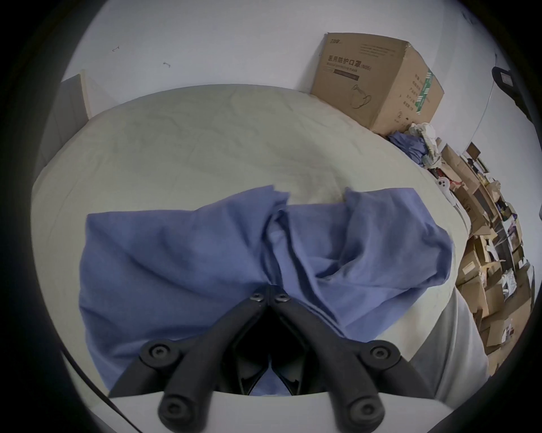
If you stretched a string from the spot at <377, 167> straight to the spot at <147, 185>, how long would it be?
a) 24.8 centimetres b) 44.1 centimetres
b) 44.1 centimetres
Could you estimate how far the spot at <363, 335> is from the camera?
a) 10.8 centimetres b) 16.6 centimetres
a) 10.8 centimetres
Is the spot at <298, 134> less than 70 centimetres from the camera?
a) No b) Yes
b) Yes
